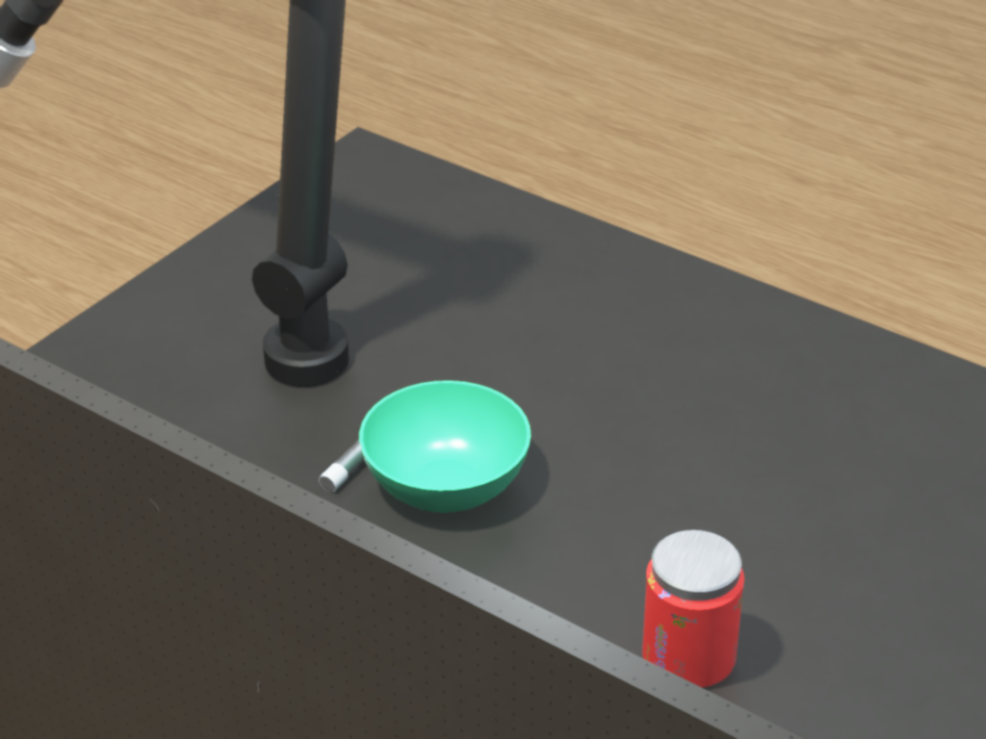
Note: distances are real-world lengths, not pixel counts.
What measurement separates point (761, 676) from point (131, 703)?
640mm

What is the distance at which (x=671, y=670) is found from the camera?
180.4 centimetres

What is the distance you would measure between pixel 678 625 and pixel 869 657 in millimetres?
205

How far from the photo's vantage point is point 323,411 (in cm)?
213.7

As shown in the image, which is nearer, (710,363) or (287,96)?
(287,96)

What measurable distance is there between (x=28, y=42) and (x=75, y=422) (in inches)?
42.47

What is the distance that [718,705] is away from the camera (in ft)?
3.494

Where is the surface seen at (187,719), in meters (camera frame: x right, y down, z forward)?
(-0.213, 0.244, 1.398)

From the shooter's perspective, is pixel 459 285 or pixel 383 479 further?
pixel 459 285

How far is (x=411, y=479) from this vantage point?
2.042 metres

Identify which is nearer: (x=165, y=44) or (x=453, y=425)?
(x=453, y=425)

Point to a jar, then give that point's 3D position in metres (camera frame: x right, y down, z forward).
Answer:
(693, 606), at (0.175, 0.207, 1.751)

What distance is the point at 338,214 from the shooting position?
96.00 inches

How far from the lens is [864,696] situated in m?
1.810

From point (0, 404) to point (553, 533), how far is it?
772 millimetres

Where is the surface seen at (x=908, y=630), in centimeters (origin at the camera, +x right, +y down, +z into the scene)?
(38.9, 24.5, 187.5)

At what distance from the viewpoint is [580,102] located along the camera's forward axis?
13.445ft

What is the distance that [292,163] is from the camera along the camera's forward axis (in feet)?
6.581
